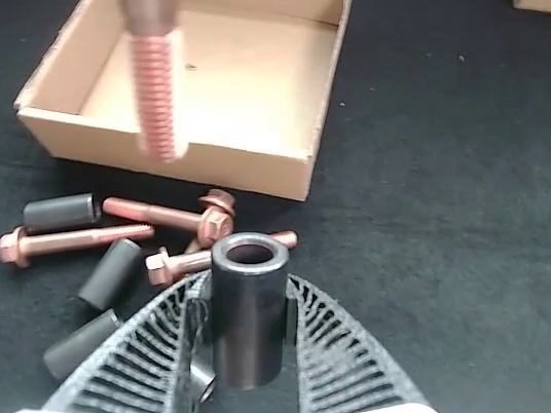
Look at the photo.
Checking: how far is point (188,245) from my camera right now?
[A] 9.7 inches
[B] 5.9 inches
A
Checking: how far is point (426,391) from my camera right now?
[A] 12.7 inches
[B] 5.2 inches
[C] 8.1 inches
C
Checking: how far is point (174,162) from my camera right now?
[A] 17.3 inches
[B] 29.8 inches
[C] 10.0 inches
C
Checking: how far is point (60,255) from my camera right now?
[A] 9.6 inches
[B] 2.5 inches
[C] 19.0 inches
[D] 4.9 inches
A
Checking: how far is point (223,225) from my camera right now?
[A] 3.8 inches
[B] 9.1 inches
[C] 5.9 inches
B
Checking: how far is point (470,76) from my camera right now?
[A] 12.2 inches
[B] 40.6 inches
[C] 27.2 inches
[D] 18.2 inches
A
